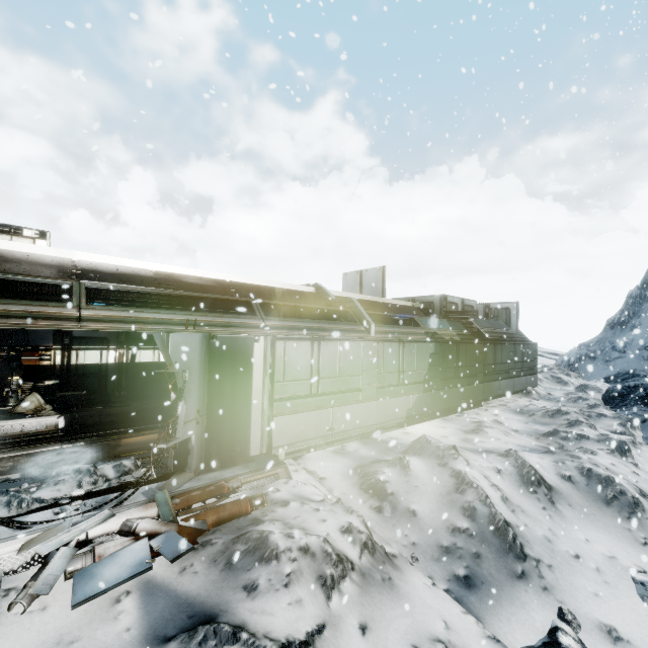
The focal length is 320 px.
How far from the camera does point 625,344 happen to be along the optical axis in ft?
91.5

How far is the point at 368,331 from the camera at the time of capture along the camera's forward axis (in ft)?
33.1

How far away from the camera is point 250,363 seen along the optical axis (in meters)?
7.20

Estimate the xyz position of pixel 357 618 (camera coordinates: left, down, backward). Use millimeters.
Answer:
(-390, 3379, -3723)

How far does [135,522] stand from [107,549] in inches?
22.9

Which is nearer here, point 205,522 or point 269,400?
point 205,522

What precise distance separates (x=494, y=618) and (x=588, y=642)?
3.64ft

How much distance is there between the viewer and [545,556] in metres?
5.28

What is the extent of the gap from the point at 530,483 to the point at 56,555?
827 centimetres

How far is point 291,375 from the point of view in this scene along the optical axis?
7.72 m

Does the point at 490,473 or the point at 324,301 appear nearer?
the point at 490,473

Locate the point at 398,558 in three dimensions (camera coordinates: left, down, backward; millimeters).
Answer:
(-1185, 3733, -5160)

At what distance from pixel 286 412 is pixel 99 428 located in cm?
686

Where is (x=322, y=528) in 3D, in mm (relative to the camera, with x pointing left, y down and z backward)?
(22, 2932, -4656)

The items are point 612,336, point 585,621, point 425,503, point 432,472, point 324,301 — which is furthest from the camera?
point 612,336

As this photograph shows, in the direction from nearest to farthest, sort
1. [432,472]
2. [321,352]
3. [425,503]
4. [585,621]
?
[585,621] < [425,503] < [432,472] < [321,352]

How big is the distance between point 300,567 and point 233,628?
41.5 inches

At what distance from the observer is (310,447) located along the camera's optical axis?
809 cm

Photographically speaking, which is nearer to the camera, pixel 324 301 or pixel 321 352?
pixel 321 352

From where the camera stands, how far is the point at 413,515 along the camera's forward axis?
5945 mm

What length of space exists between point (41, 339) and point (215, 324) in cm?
848

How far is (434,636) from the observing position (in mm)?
3799

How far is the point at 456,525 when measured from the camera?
18.5 ft
